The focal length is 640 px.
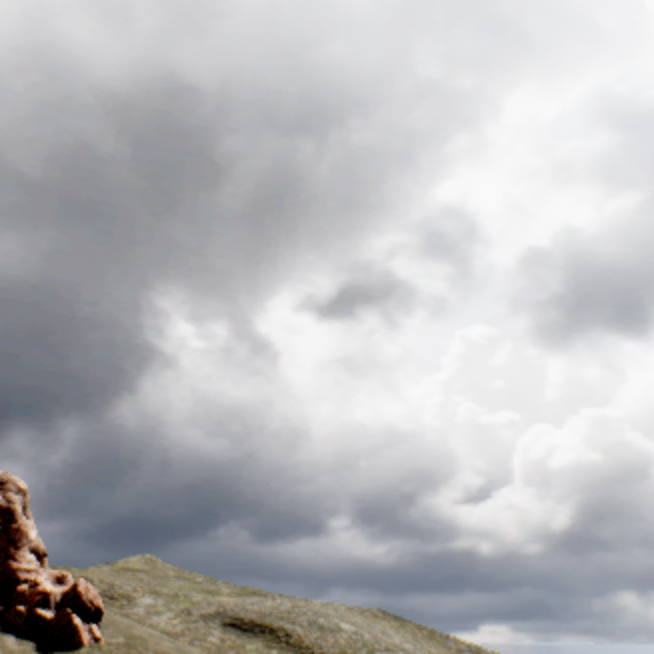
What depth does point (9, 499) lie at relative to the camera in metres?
25.0

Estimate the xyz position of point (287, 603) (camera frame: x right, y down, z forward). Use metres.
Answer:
(-3.14, 20.32, 47.84)

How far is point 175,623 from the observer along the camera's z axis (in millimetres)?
42541

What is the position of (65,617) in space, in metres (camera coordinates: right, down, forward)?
(-8.33, 9.16, 20.19)

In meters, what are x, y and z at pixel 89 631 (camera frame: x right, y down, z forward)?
(-7.87, 9.97, 21.03)

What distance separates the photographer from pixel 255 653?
126 ft

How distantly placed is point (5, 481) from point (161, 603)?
2497cm

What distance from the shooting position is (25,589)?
21.2 meters

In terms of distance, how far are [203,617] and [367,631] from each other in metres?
11.7

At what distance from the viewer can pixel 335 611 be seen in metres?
54.2

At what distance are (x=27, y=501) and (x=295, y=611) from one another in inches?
1030

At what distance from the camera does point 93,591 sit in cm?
2234

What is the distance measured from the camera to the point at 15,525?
2371cm

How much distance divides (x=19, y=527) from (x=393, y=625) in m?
44.0

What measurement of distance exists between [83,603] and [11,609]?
220cm

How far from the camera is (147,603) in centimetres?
4592

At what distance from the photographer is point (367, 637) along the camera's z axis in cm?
4413
